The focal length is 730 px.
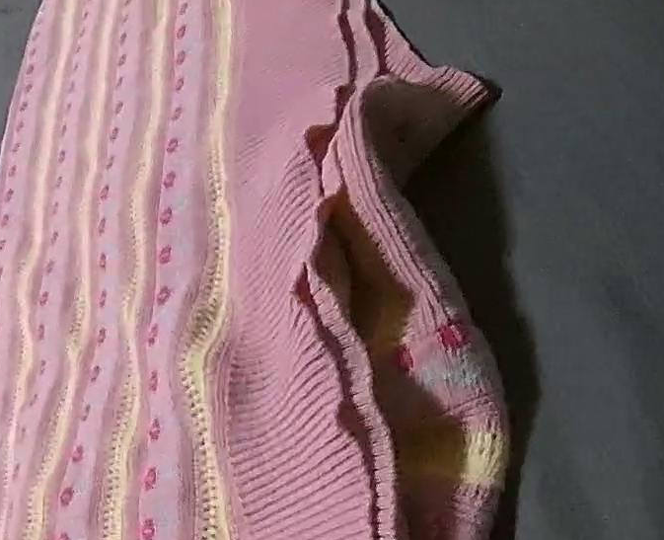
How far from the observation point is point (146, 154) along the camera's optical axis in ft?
1.041

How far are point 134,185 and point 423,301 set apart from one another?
183mm

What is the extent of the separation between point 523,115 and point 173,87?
17.6 cm

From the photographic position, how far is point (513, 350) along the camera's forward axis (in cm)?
18.1

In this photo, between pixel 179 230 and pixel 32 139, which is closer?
pixel 179 230

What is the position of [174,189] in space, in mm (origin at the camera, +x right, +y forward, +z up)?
(-62, 290, 34)

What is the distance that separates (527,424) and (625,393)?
2.5cm

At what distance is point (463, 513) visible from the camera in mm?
160

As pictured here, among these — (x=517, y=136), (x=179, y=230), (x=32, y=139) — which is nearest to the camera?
(x=517, y=136)

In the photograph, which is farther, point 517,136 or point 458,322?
point 517,136

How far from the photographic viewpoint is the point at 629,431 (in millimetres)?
155

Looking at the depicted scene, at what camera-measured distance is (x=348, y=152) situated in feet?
0.628

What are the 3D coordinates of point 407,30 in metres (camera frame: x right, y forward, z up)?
(0.025, 0.254, 0.087)

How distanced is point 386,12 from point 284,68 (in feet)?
0.144

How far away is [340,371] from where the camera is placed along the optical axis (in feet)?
0.549

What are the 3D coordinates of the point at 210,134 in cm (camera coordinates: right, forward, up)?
(-4.8, 28.8, 5.5)

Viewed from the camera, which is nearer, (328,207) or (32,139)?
(328,207)

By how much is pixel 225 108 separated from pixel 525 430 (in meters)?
0.180

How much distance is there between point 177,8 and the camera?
13.96 inches

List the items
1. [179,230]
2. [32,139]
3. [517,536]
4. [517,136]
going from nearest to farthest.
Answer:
1. [517,536]
2. [517,136]
3. [179,230]
4. [32,139]

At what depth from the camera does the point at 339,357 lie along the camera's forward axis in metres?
0.171

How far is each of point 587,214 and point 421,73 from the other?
76mm

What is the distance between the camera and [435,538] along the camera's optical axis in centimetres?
15.9
